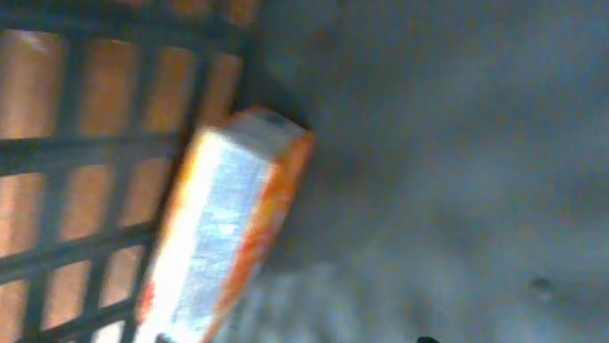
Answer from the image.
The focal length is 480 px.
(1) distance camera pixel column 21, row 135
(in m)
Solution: 0.116
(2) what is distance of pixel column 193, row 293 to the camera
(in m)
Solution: 0.149
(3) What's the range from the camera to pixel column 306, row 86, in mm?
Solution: 177
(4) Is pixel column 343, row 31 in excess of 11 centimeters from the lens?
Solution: Yes.
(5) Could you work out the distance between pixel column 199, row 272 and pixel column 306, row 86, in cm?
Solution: 7.6
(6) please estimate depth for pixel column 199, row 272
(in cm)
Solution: 14.6
